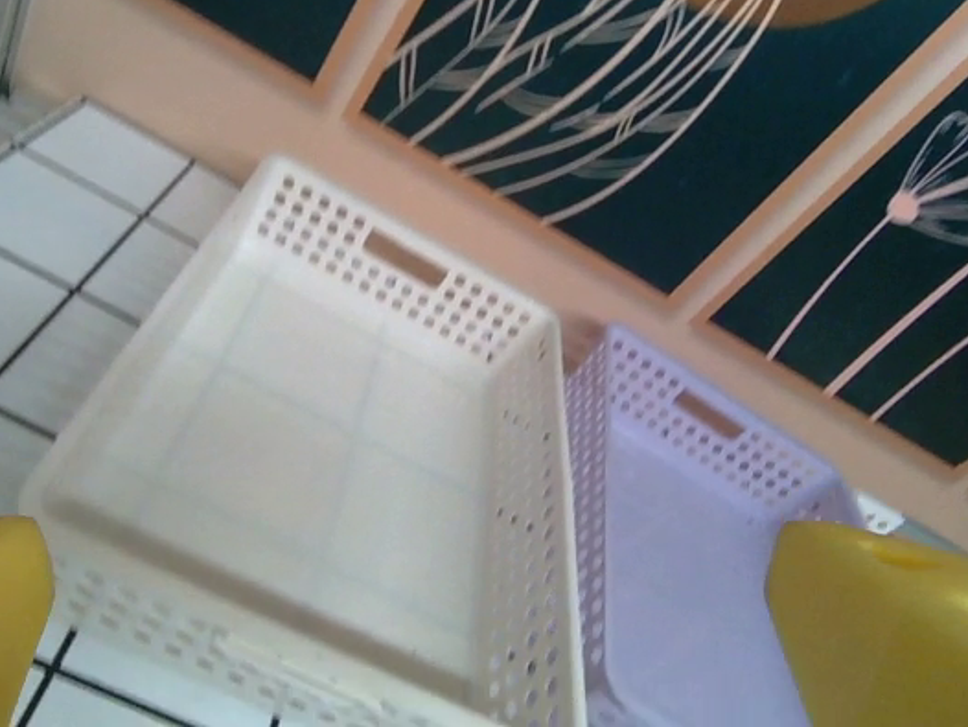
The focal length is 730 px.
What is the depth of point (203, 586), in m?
0.354
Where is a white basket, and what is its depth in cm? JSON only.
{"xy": [304, 497], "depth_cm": 42.3}
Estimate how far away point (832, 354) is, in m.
0.640
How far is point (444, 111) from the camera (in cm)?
56.5
